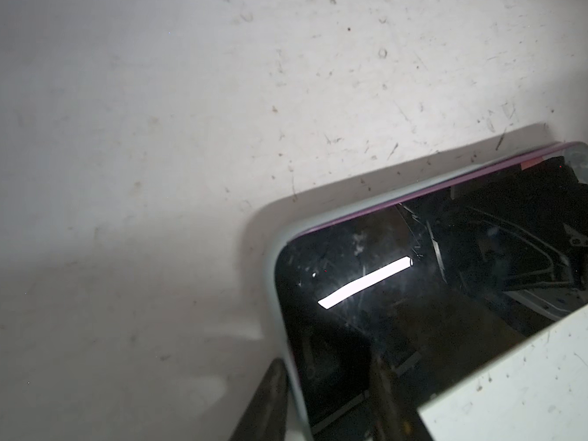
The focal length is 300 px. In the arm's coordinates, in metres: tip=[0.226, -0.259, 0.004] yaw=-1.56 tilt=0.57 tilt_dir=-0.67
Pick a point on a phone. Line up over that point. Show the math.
Phone: at (387, 308)
Going straight down, the gripper lands at: (325, 371)
Gap right in the image ≈ 0.020 m
Gap up in the image ≈ 0.017 m
Image right, in the arm's axes = (cos(yaw), sin(yaw)) = (cos(-1.56), sin(-1.56)) = (0.011, -1.000)
Image up, in the arm's axes = (-sin(yaw), cos(yaw)) = (1.000, 0.011)
Move = gap right · image right + gap up · image up = 0.020 · (0.011, -1.000) + 0.017 · (1.000, 0.011) = (0.017, -0.020) m
New position = tip + move = (0.226, -0.259) + (0.017, -0.020) = (0.243, -0.279) m
Length of the move = √(0.017² + (-0.020)²) = 0.026 m
Lined up before the move (within 0.02 m)? 0.026 ≥ 0.02, so no
